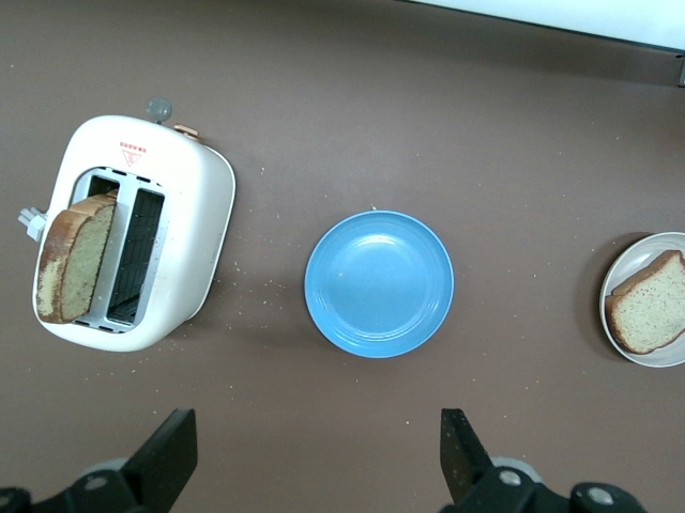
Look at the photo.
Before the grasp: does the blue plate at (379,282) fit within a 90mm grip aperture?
no
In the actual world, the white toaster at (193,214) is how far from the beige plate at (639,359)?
639mm
